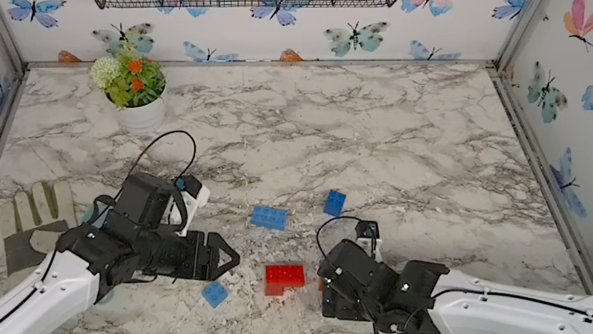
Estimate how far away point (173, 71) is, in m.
1.240
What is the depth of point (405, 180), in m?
1.029
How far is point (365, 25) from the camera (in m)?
1.187
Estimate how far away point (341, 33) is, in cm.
120.9
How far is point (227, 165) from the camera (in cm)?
104.8
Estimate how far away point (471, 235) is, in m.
0.955
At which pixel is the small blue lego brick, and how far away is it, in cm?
(216, 292), 87.1 cm
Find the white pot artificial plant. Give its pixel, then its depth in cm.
(137, 90), 99.1 cm
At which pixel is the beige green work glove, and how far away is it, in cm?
(40, 216), 96.8 cm
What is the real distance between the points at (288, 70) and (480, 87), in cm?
44.7
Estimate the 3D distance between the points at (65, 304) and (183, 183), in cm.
27.1
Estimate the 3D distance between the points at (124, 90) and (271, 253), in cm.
41.2
